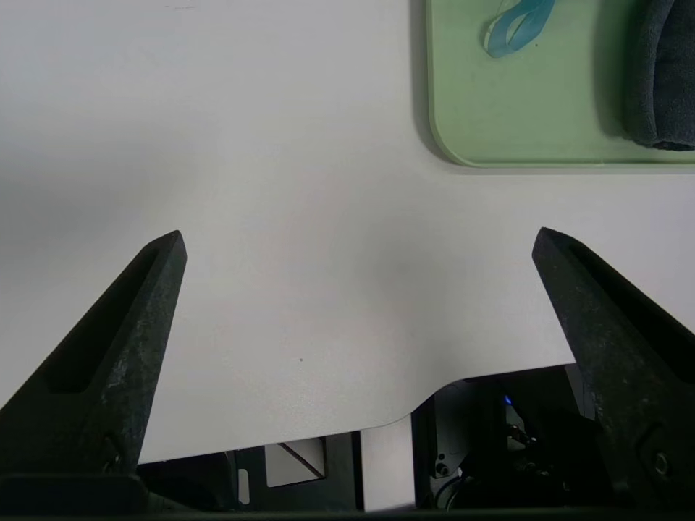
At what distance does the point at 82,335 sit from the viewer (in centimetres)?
8.3

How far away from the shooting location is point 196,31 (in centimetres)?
26.1

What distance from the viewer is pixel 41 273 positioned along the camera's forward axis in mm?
245

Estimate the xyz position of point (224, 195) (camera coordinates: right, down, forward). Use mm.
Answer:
(-73, -38, 271)

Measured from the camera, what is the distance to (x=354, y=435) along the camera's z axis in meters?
0.414

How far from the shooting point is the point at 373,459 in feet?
1.370

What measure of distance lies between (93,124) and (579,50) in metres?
0.327

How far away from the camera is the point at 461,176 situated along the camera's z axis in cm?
31.7

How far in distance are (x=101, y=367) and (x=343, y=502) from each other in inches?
15.69

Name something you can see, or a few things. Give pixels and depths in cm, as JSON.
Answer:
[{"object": "desk", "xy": [297, 216], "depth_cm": 28.5}]

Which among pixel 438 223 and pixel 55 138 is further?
pixel 438 223

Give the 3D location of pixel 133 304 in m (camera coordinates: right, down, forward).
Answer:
(-0.043, 0.009, 0.091)

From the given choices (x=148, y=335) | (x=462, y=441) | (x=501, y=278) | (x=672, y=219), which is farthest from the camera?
(x=462, y=441)

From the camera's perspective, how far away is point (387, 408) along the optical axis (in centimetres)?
31.1

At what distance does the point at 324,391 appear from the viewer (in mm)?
297

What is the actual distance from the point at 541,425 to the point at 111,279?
381mm

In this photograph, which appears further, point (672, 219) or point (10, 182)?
point (672, 219)

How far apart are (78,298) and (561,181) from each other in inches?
12.79
